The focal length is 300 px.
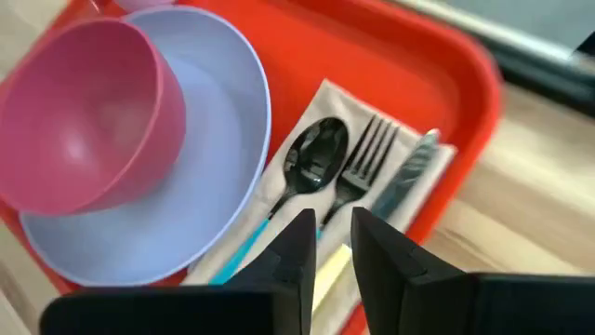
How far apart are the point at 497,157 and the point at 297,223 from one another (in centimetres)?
19.5

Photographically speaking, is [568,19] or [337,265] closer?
[337,265]

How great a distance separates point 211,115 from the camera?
277mm

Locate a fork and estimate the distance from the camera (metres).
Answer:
(366, 153), 0.228 metres

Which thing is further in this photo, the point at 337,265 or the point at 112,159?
the point at 112,159

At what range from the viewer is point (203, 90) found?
28.6cm

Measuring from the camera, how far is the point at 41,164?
0.237 m

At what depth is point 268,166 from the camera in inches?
9.62

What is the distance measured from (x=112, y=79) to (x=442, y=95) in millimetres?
272

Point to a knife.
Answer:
(408, 172)

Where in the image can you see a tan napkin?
(296, 207)

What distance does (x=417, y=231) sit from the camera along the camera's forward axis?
0.202 metres

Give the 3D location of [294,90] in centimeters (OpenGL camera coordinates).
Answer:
(-0.8, 7.0, -26.8)

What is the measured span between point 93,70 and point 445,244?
1.015 feet

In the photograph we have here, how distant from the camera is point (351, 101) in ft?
0.781

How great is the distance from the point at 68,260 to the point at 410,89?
314mm

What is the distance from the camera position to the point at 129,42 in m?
0.226

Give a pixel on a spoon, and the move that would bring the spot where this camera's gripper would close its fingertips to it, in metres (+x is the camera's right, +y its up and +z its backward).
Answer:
[316, 159], offset (-0.001, 0.025, -0.114)

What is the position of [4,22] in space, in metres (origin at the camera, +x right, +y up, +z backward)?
(-0.402, 0.196, -0.403)

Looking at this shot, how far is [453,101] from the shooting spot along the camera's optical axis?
9.14 inches
